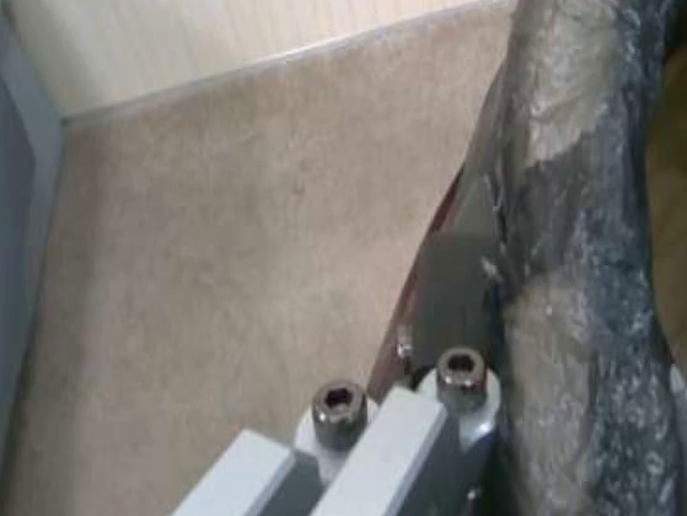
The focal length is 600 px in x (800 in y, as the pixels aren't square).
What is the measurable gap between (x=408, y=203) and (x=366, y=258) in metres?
0.075

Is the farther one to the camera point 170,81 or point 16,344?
point 170,81

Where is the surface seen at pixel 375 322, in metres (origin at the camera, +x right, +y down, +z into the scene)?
(0.036, 0.050, 0.631)

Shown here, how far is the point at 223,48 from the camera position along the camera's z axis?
2.804 feet

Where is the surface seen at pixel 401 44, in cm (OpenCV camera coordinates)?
(8.6, -23.1, 85.7)

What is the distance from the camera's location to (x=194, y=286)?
27.83 inches

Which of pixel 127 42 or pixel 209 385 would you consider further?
pixel 127 42

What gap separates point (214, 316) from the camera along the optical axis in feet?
2.235

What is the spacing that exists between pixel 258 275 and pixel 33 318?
25.3cm

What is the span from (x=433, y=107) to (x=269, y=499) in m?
0.728

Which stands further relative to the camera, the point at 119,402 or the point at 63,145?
the point at 63,145

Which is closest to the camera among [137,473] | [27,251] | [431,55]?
[137,473]

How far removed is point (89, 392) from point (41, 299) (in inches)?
5.23

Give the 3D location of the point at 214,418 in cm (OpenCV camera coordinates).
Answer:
(-12.2, 11.7, 61.9)

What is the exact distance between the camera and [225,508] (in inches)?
3.24

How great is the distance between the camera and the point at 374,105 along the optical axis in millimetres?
804

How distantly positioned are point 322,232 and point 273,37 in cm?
26.6

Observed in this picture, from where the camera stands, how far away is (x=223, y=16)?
0.829m

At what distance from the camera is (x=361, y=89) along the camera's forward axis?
82.3 cm

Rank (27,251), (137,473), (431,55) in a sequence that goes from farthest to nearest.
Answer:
(431,55) > (27,251) > (137,473)

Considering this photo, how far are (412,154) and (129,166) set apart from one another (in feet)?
1.217

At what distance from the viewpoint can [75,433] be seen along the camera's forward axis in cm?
64.4

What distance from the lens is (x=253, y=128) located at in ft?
2.704
